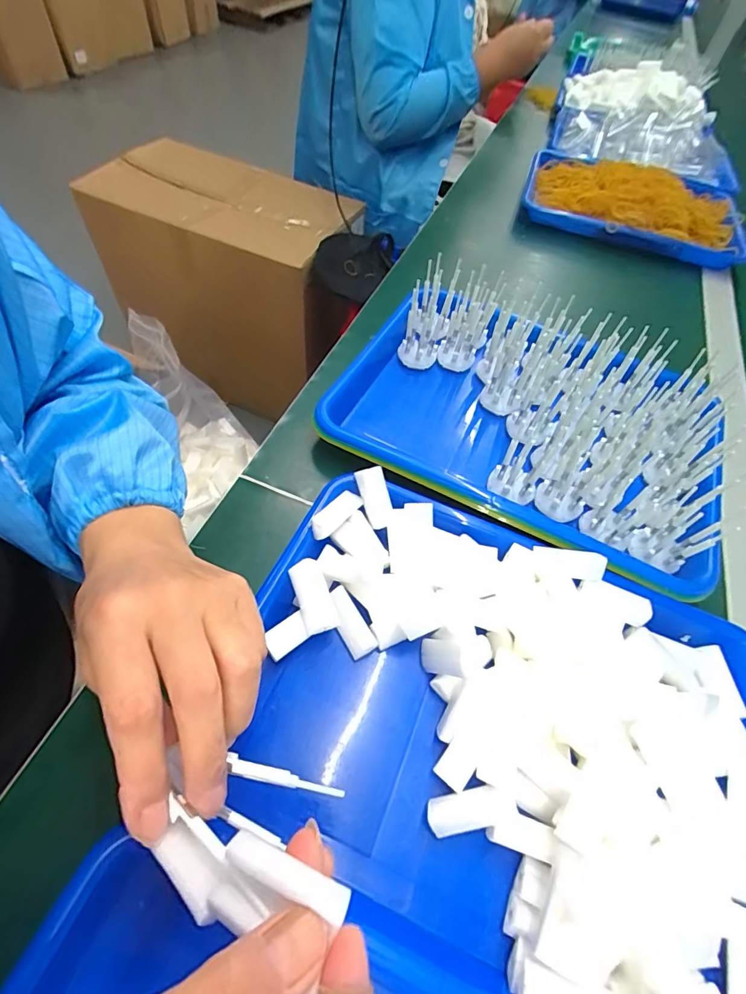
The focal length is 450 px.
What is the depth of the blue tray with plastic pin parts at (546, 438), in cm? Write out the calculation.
Opposite edges: (317, 403), (717, 582)
Physical span: about 37.9 cm
Span in pixels = sqrt((717 - 317)^2 + (582 - 403)^2) = 438 px
Distance = focal length * physical span / span in pixels = 450 * 37.9 / 438 = 38.9 cm
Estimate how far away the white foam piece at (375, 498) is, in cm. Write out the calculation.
Opposite edges: (366, 469), (384, 528)
Physical span: about 4.7 cm
Span in pixels = sqrt((384 - 366)^2 + (528 - 469)^2) = 62 px
Distance = focal length * physical span / span in pixels = 450 * 4.7 / 62 = 34.1 cm
